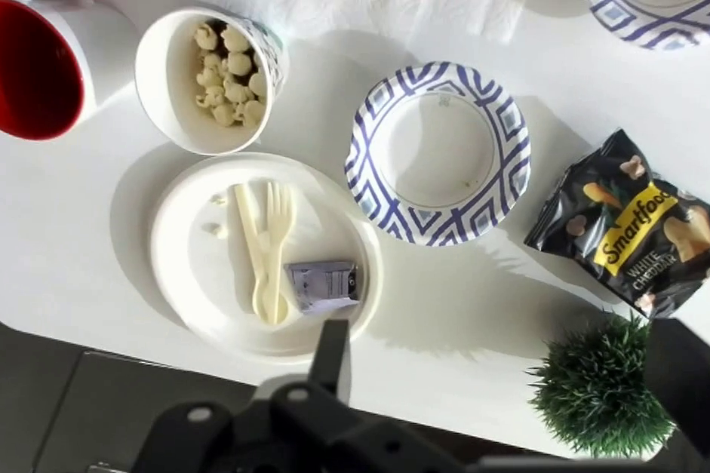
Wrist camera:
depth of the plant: 452 mm.
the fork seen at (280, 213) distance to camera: 506 mm.
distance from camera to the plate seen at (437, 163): 482 mm.
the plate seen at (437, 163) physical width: 145 mm.
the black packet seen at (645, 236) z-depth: 467 mm.
